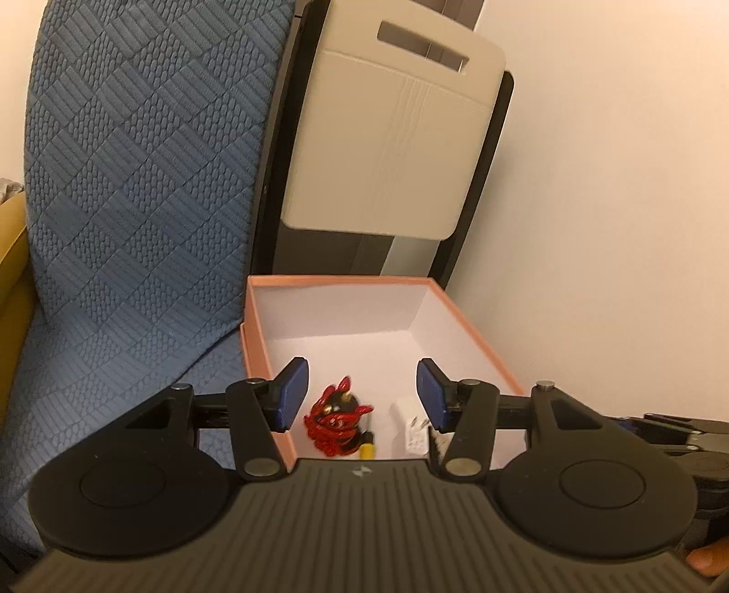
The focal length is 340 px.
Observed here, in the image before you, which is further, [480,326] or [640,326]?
[480,326]

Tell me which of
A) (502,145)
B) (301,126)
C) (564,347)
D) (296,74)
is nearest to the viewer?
(296,74)

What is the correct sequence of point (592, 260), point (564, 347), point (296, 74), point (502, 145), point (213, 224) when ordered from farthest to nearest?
1. point (502, 145)
2. point (564, 347)
3. point (592, 260)
4. point (213, 224)
5. point (296, 74)

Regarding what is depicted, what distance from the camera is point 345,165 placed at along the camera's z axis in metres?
0.417

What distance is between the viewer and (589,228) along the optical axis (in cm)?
46.3

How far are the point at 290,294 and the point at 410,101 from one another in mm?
311

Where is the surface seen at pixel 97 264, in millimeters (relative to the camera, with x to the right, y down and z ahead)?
(-380, -31, 370)

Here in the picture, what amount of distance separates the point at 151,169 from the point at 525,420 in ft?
1.468

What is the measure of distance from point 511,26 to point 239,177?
67.0 centimetres

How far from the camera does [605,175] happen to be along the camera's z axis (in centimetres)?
42.6

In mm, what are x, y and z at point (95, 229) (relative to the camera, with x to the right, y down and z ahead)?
(-366, -77, 348)

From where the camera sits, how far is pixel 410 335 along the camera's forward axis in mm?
610

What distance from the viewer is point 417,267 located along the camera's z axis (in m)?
0.909

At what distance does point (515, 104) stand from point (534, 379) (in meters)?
0.543

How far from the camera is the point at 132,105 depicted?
0.957 ft

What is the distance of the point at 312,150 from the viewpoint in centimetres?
38.8

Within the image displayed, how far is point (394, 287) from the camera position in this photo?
53.7 cm

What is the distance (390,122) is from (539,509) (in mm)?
441

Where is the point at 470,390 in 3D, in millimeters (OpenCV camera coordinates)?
(34, 34, 103)

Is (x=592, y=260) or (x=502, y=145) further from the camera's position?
(x=502, y=145)

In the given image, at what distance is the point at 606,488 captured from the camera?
0.044m

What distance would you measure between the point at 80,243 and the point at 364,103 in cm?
42.9

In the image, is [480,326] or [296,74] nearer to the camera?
[296,74]
